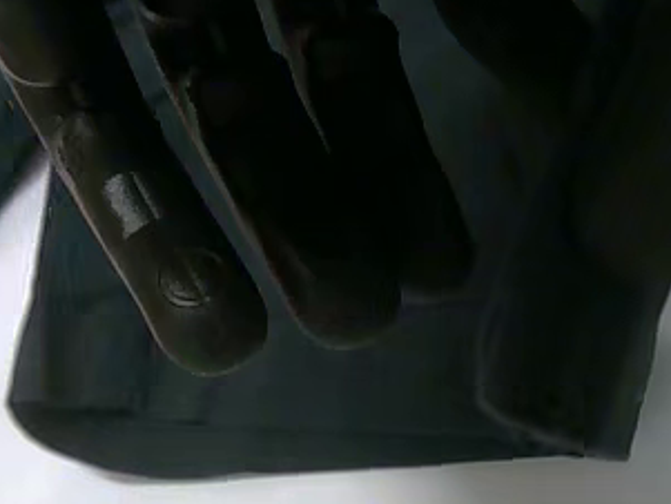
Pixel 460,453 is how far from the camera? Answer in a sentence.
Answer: From the lens, pixel 460,453 is about 20.5 cm away.
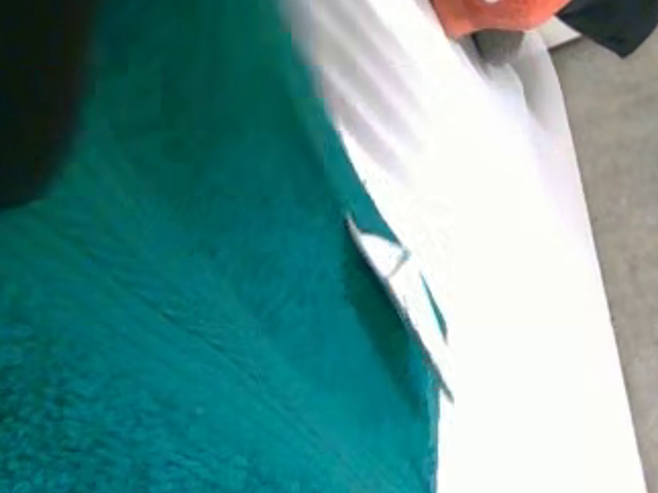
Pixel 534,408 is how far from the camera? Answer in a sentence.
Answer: From the lens, pixel 534,408 is about 39.4 cm away.
